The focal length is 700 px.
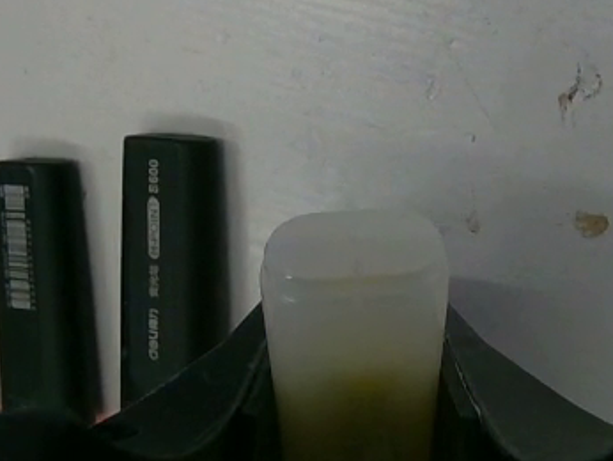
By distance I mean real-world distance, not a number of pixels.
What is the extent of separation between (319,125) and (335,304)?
0.218ft

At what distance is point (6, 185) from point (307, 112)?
3.24 inches

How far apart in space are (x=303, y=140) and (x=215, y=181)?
24 millimetres

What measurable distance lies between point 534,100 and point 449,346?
0.173 feet

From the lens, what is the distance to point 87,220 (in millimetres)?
189

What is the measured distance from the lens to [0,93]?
192 millimetres

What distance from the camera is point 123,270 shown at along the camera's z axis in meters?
0.173

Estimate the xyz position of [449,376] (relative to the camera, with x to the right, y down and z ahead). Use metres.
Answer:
(0.022, 0.022, 0.108)

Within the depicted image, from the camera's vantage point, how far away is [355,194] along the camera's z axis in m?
0.156

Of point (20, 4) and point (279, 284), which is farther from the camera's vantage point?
point (20, 4)

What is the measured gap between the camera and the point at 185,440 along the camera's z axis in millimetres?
84

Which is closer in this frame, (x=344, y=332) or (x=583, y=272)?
(x=344, y=332)

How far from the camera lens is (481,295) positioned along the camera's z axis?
0.150 meters

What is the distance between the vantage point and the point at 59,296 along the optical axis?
0.608ft

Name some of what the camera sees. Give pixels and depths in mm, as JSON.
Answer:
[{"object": "pale pen", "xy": [353, 399], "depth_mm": 104}]

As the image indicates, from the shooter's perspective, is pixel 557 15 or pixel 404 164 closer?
pixel 557 15

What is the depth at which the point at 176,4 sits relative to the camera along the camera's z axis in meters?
0.164

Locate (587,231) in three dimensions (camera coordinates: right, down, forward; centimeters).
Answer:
(5.7, 0.0, 13.7)
